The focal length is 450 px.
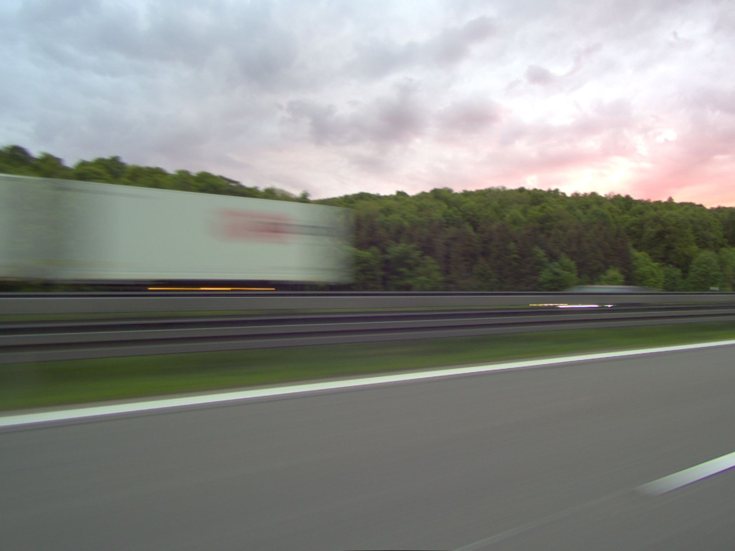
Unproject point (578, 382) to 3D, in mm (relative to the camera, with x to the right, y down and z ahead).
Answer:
(3140, 1526, 6511)

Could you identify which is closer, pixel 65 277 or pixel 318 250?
pixel 65 277

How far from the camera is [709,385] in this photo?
6.27 metres

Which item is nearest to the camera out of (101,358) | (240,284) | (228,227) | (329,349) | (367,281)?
(101,358)

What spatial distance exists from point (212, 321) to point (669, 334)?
38.6ft

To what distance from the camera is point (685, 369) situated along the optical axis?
753 cm

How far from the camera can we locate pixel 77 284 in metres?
13.7

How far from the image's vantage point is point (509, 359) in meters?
8.14

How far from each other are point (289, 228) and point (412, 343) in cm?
776

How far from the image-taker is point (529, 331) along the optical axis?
9035 mm

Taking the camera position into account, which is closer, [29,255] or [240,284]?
[29,255]

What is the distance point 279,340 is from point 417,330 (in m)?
2.43

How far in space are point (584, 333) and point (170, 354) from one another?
29.9ft

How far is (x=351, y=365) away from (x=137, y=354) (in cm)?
299

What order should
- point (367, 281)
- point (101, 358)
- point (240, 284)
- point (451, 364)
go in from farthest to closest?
point (367, 281) → point (240, 284) → point (451, 364) → point (101, 358)

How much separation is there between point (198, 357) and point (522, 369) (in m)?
5.08

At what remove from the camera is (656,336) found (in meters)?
11.2

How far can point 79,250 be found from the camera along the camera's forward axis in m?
13.0

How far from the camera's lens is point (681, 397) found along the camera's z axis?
564cm

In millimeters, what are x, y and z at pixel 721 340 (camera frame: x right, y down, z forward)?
(9300, 1636, 11220)

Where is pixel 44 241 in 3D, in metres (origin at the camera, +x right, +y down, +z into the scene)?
(-8.51, -0.86, 12.61)

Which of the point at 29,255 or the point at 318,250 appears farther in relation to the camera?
the point at 318,250

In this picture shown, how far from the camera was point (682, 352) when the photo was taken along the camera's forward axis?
9.35 metres
